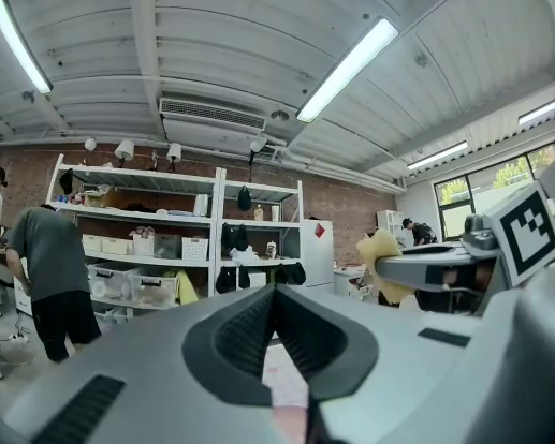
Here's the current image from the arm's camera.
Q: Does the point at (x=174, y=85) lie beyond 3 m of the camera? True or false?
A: False.
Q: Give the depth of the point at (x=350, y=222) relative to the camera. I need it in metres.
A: 3.11
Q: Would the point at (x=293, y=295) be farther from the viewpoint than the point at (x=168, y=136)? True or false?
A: False.
